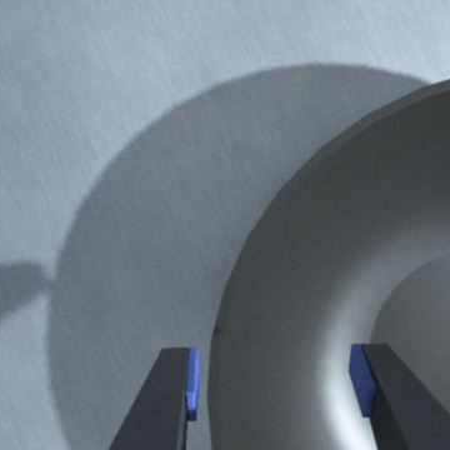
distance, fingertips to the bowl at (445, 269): 10cm
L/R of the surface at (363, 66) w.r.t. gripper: Right
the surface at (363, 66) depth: 19cm
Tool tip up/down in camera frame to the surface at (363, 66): Up
